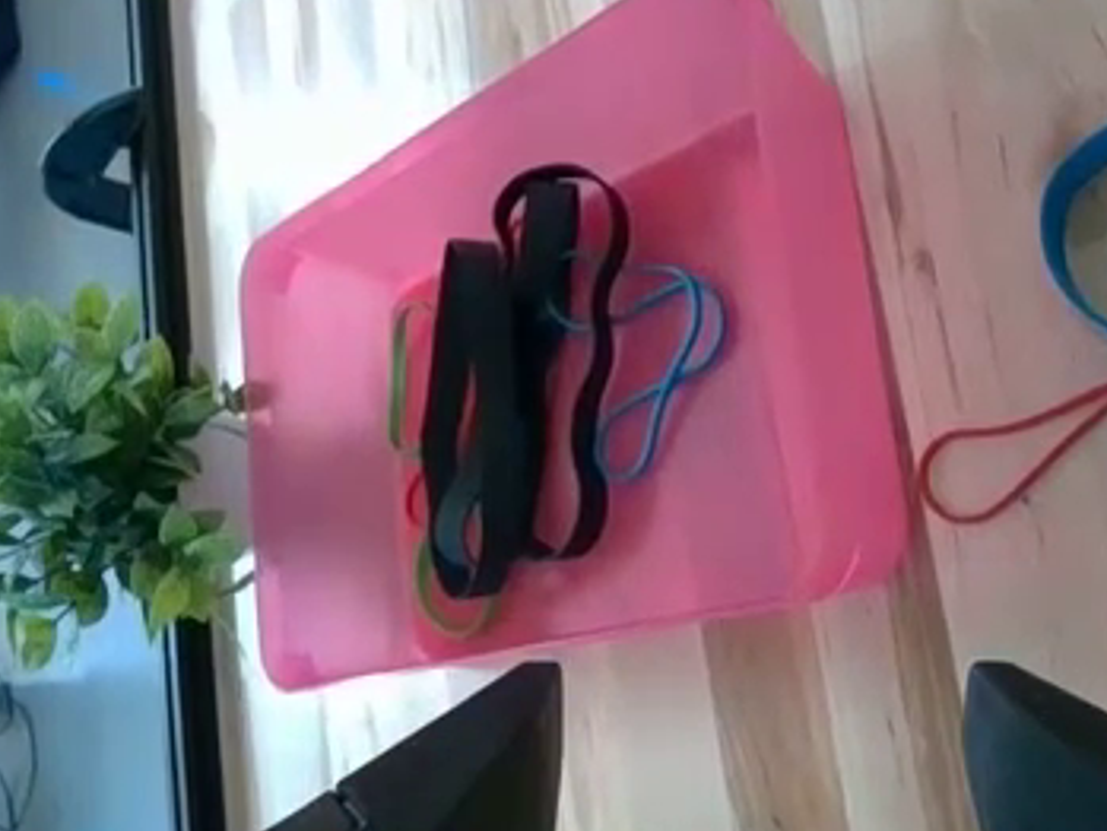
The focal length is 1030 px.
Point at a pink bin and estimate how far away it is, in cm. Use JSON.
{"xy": [680, 99], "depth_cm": 34.2}
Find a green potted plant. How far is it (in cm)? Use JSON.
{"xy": [45, 480], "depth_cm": 39.8}
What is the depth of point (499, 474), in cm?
38.0
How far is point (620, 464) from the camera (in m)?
0.376
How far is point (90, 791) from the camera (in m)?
2.492
